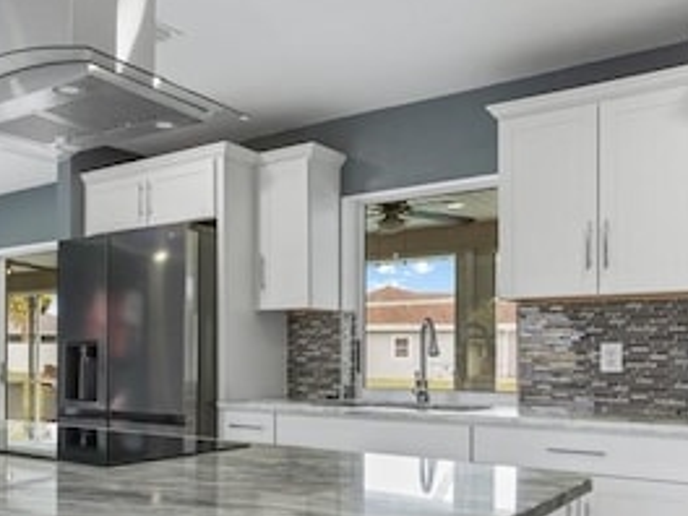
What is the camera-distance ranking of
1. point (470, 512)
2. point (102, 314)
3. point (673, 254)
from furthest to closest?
1. point (102, 314)
2. point (673, 254)
3. point (470, 512)

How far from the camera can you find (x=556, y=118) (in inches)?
143

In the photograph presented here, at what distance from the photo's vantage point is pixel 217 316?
4.00m

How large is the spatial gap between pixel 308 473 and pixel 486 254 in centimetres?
260

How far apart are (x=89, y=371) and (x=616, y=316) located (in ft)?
8.06

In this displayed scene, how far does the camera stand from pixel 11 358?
6026mm

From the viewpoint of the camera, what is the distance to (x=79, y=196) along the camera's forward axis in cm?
456

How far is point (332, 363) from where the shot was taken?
4.36 metres

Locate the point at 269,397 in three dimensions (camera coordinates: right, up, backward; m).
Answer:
(-0.40, -0.74, -4.31)

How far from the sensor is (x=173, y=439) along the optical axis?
2146 millimetres

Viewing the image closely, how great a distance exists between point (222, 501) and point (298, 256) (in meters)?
2.89

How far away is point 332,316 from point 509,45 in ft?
5.06

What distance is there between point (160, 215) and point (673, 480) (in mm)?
2577

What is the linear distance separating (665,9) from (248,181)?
187 cm

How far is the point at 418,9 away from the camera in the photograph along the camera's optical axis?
321 cm

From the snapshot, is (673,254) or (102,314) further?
(102,314)

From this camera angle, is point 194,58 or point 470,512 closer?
point 470,512

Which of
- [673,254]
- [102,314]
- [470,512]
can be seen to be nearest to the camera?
[470,512]

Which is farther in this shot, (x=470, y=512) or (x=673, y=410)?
(x=673, y=410)

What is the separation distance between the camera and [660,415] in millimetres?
3542

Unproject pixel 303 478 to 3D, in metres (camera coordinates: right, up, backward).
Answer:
(-0.08, -0.43, -1.59)

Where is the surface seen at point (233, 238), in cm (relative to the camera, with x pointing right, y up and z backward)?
(-56, 10, -411)

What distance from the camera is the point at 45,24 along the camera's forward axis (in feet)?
6.20
